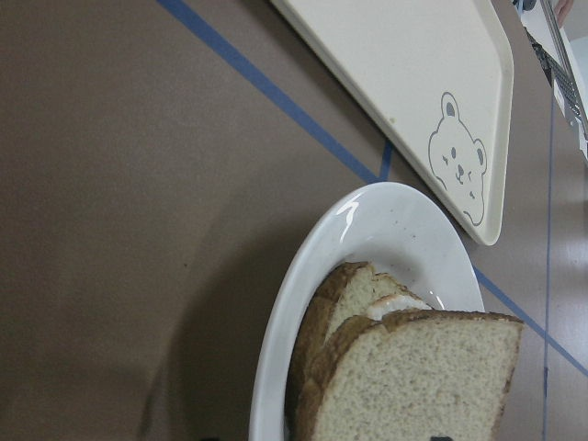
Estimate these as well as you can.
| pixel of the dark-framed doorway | no dark-framed doorway in this image |
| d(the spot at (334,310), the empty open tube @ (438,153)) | not found |
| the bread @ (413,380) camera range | 18 centimetres |
